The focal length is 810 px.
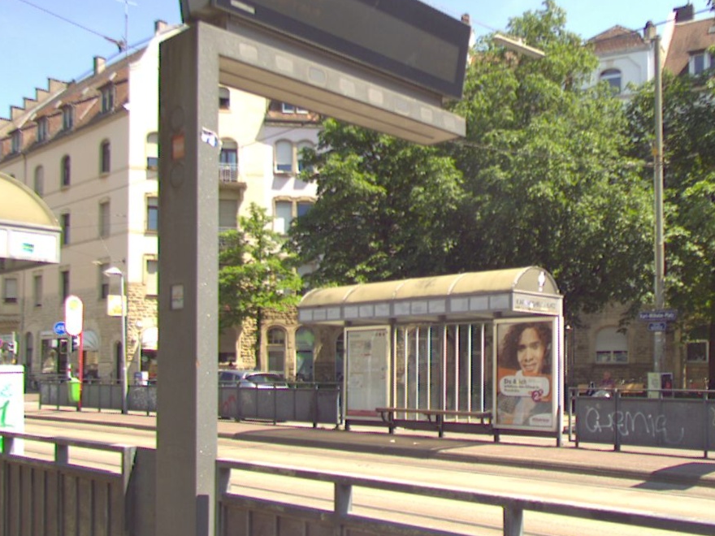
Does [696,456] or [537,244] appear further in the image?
[537,244]

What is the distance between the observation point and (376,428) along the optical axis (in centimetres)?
1603

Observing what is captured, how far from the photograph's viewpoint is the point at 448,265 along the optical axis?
26.6m

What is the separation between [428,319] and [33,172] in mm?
45791

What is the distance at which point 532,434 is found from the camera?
526 inches

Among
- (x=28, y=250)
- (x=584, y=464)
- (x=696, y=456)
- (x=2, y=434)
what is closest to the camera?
(x=2, y=434)

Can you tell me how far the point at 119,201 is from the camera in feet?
152

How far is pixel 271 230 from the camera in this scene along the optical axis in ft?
153

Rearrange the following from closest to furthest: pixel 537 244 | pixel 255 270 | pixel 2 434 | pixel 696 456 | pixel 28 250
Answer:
pixel 2 434 < pixel 28 250 < pixel 696 456 < pixel 537 244 < pixel 255 270

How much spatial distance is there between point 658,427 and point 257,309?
30.6m

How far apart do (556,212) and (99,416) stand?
48.4 ft

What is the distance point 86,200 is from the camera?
162 feet

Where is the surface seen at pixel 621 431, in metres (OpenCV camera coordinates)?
(4.10, 2.46, 12.15)

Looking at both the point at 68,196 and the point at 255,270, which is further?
the point at 68,196

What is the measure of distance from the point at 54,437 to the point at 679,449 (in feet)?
32.1

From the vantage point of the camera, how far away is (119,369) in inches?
1761

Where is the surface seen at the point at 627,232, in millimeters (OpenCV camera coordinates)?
(7852, -999, 23203)

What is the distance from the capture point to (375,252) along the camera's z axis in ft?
98.5

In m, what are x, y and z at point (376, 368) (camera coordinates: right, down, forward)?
(0.39, 1.95, 16.09)

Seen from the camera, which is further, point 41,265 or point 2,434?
point 41,265

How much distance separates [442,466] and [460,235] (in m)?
17.9

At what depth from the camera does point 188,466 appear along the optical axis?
12.4 m

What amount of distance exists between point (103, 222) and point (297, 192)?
11269mm
